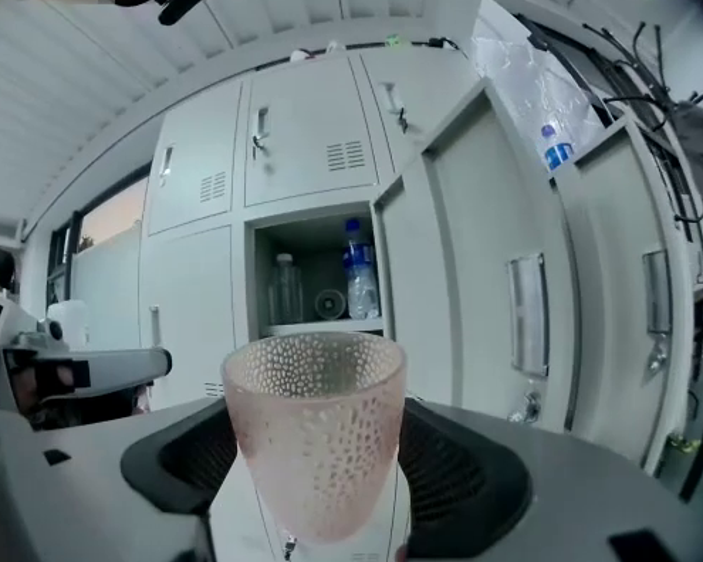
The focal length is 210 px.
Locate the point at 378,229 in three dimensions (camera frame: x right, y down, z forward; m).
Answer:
(0.046, -0.086, 0.358)

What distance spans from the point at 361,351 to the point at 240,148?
0.507 meters

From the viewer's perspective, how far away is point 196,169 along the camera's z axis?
39.7 centimetres

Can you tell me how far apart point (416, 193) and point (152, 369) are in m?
0.324

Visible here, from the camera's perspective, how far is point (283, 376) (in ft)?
0.313

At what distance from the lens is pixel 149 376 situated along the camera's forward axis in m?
0.110

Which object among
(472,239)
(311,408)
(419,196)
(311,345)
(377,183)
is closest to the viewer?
(311,408)

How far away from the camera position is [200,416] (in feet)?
0.176

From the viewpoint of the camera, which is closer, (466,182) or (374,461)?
(374,461)

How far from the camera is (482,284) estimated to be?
0.193m

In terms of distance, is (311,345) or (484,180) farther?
(484,180)

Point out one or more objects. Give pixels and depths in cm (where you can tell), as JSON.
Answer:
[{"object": "door", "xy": [470, 267], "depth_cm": 20.6}, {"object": "clear container", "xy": [287, 290]}, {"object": "water bottle", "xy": [360, 278]}]

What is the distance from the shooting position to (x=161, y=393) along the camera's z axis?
0.336m

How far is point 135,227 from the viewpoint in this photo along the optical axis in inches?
47.81

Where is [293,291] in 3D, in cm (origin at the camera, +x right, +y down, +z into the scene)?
(-14.5, 2.6, 52.1)

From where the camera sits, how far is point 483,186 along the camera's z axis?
181 millimetres

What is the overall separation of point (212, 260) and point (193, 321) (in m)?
0.132

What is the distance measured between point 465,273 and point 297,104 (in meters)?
0.492
